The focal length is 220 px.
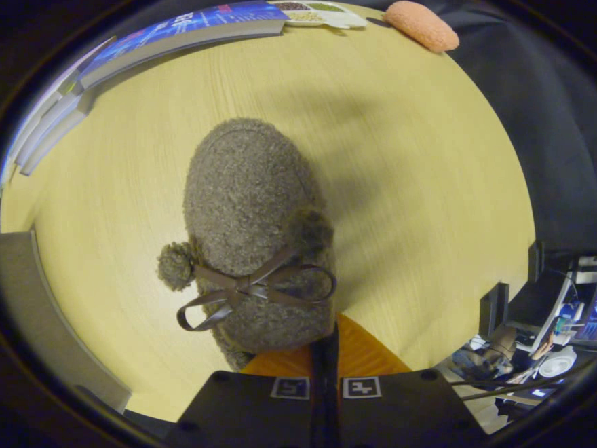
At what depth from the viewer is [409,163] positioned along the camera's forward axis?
0.621 feet

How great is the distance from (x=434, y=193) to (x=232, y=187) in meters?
0.190

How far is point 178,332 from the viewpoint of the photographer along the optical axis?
5.62 inches

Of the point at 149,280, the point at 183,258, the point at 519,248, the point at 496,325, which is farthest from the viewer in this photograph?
the point at 519,248

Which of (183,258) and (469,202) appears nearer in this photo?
(183,258)

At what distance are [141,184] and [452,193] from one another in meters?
0.299

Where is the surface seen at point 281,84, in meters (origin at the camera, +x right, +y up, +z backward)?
(-0.023, 0.157, -0.177)

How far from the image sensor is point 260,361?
0.084 metres

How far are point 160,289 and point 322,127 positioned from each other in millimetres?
204

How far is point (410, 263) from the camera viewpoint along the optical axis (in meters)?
0.181

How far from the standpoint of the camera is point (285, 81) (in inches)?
7.03

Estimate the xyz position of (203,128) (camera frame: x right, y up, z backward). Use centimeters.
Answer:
(-8.3, 9.3, -16.2)

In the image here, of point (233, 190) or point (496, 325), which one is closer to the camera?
point (233, 190)

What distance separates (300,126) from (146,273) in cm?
18.7

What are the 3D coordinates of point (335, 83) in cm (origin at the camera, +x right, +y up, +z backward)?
(3.2, 16.9, -18.7)

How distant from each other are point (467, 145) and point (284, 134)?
23.3cm

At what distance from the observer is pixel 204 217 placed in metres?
0.100

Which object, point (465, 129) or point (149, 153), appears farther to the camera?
point (465, 129)

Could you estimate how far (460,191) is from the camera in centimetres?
19.9

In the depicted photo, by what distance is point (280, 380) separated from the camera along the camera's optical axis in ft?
0.211

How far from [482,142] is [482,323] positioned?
0.974ft

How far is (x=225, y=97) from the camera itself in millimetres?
168

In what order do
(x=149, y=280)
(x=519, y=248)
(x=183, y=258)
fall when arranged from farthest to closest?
(x=519, y=248)
(x=149, y=280)
(x=183, y=258)
